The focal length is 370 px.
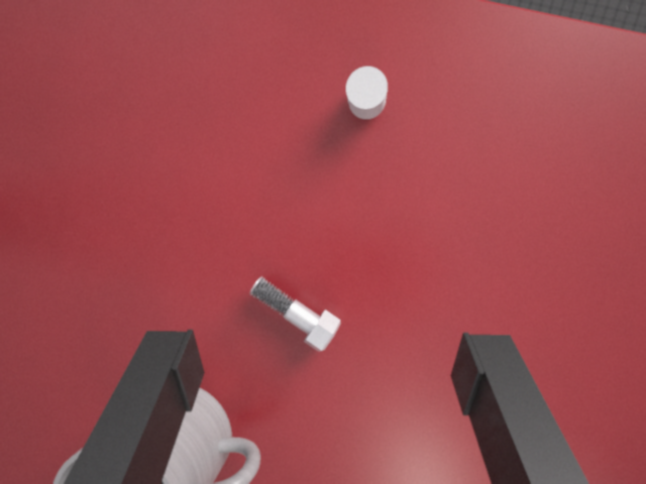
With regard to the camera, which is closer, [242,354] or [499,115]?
[499,115]

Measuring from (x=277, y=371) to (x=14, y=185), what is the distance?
263 mm

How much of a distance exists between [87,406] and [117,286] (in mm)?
110

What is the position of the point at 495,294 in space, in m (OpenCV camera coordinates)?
(0.122, 0.038, 0.266)

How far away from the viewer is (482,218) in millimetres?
263

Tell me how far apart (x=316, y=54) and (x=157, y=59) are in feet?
0.40

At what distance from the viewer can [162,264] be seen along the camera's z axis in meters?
0.30

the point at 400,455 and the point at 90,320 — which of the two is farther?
the point at 90,320

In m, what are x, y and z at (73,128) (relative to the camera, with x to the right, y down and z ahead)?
(-0.197, -0.090, 0.295)

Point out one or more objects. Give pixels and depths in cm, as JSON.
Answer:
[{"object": "cylinder", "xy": [366, 92], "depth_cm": 23.7}, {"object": "bolt", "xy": [298, 315], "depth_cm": 26.6}]

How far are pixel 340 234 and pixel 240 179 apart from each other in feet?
0.28

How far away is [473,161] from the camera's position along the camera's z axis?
0.26 metres

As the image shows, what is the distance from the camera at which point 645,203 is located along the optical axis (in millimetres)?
249

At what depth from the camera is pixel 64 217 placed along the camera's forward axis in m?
0.30

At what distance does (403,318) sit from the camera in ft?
0.91

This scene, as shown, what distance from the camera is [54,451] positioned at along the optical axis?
0.33 metres

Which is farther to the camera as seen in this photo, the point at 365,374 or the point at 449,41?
the point at 365,374

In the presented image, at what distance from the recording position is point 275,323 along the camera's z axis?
0.949 feet
